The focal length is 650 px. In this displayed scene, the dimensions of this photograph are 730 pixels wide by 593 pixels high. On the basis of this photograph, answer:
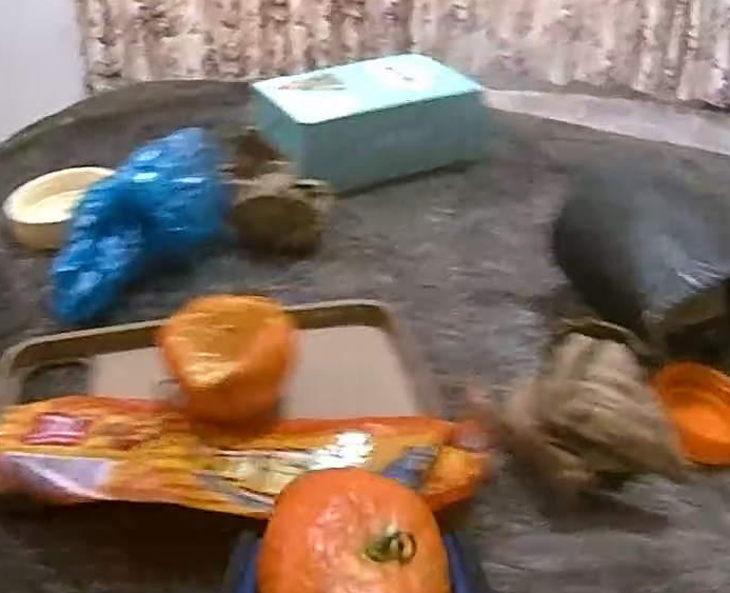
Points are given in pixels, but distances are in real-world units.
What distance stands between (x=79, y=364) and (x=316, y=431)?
0.10 m

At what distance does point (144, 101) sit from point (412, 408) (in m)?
0.36

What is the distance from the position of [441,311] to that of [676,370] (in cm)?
9.4

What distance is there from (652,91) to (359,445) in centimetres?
279.6

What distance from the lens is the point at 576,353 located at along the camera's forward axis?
0.18 m

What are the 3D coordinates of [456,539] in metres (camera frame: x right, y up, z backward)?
(0.016, -0.042, -0.106)

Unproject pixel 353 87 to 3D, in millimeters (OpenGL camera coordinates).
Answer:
(-6, 114, -341)

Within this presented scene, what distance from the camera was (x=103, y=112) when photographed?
17.32 inches

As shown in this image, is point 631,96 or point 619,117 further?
point 631,96

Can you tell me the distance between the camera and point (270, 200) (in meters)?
0.28

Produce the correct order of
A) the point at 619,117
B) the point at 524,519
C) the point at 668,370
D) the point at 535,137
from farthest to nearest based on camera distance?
the point at 619,117
the point at 535,137
the point at 668,370
the point at 524,519

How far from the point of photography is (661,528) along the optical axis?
0.17m

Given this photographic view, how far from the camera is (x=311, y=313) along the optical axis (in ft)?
0.79

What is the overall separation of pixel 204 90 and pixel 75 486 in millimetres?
390

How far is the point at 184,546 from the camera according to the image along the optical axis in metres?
0.16

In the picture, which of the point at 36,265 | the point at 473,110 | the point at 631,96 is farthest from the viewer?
the point at 631,96

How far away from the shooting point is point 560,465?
0.543 ft

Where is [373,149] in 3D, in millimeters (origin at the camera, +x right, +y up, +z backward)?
(5, 76, -330)

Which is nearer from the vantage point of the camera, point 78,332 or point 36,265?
point 78,332

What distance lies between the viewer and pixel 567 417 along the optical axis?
0.17m

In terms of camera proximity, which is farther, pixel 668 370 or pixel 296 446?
pixel 668 370

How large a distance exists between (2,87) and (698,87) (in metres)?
2.64

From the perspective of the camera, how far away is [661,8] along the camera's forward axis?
2.30 meters
